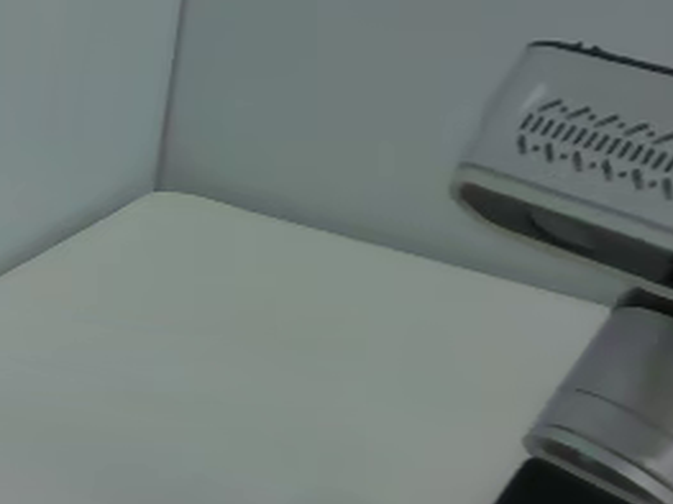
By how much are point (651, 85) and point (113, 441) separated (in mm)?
360

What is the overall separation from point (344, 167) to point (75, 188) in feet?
0.58

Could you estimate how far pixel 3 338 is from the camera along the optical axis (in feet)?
2.44

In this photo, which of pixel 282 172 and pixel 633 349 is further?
pixel 282 172

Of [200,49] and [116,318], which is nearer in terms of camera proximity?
[116,318]

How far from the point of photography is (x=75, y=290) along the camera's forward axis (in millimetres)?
821

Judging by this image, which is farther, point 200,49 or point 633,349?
point 200,49

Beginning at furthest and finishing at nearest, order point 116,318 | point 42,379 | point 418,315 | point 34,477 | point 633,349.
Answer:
point 418,315 → point 116,318 → point 42,379 → point 34,477 → point 633,349

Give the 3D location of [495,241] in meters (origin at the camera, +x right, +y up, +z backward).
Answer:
(0.094, 0.006, -0.957)

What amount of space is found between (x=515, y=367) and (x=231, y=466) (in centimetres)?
21.8

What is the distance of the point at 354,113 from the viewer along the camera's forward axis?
96.0 centimetres

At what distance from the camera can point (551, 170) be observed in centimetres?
38.1

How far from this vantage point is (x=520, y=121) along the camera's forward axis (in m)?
0.39

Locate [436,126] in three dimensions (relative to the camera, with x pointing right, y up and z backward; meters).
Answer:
(0.059, 0.075, -0.946)

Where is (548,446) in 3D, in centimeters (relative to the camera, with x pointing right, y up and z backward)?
(5.4, -5.0, -41.3)

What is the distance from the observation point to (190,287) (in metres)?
0.86

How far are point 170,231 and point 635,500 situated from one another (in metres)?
0.57

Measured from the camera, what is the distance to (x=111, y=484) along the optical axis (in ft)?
2.09

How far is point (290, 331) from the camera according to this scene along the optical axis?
0.83m

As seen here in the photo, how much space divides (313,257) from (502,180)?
55.5 cm

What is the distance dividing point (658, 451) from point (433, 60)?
558 millimetres

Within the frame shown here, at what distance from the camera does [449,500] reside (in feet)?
2.25

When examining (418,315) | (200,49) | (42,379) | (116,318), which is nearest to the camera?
(42,379)
